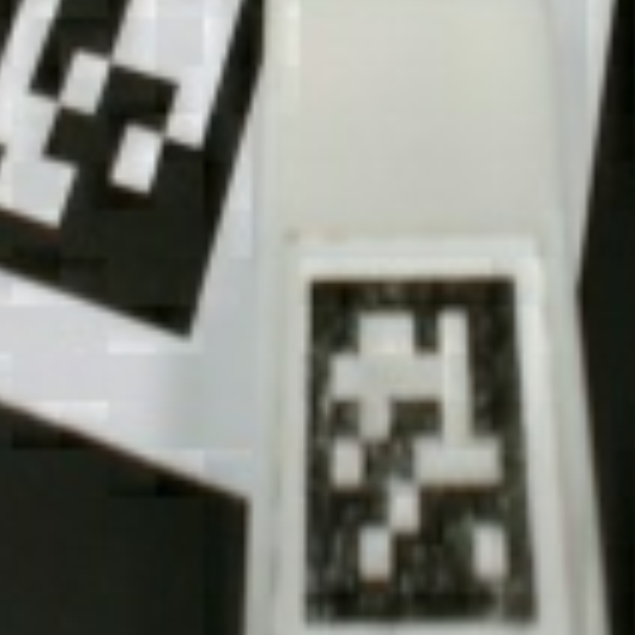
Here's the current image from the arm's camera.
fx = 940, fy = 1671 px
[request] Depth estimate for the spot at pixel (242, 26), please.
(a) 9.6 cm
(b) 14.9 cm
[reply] b
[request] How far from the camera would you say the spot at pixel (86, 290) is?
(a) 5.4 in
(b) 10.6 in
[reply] a
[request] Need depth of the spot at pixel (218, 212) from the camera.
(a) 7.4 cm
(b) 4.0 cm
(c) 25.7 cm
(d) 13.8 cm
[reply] d
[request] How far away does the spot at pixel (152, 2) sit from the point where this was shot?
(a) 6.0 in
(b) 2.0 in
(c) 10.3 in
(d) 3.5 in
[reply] a
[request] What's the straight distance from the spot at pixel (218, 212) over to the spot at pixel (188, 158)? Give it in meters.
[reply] 0.008 m
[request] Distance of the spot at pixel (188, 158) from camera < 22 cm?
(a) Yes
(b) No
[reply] a
